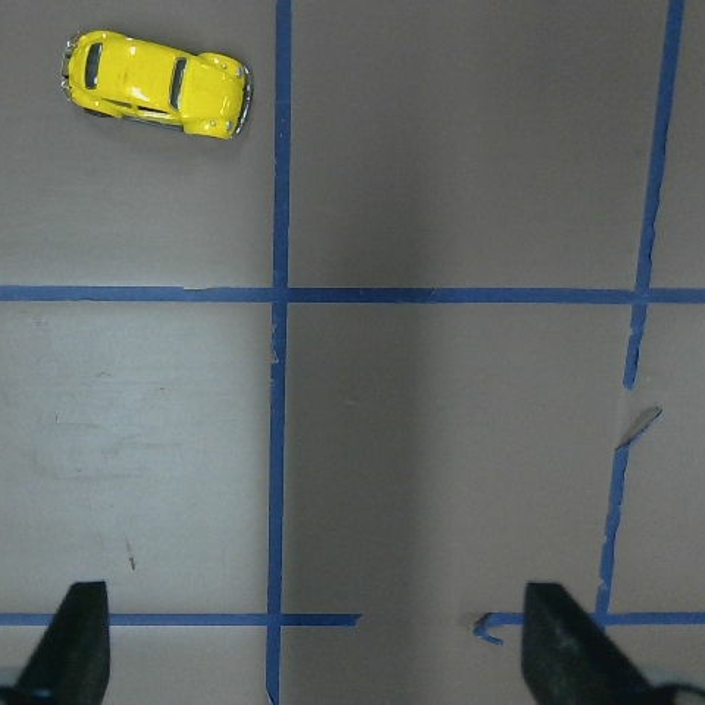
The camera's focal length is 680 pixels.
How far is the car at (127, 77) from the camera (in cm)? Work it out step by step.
True size: about 11.6 cm
Edge pixels: (61, 64), (250, 102)
Size in pixels = sqrt((250 - 61)^2 + (102 - 64)^2) = 193 px
Distance from the camera = focal length * true size / size in pixels = 680 * 11.6 / 193 = 40.9 cm
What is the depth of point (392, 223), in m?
0.44
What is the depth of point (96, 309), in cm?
45.4
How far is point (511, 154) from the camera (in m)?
0.43
